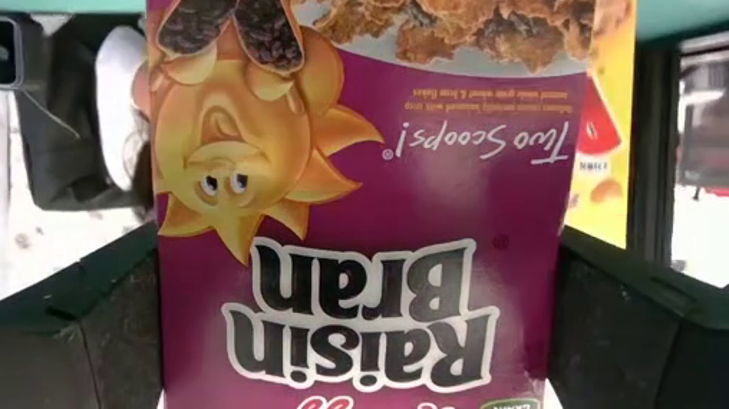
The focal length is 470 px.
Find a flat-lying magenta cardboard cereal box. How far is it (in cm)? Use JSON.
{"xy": [369, 16], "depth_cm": 7.0}
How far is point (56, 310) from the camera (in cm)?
6.0
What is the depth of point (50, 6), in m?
0.287
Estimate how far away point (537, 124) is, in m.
0.074
